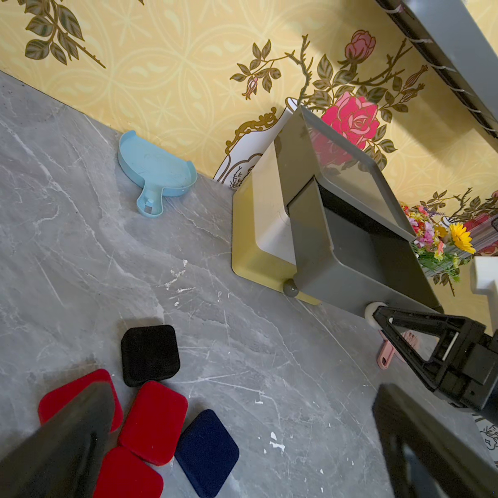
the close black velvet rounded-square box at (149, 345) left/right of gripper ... left
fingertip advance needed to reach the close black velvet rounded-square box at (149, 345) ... 0.166 m
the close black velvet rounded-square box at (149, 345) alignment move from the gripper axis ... left: 0.100 m, then down: 0.149 m
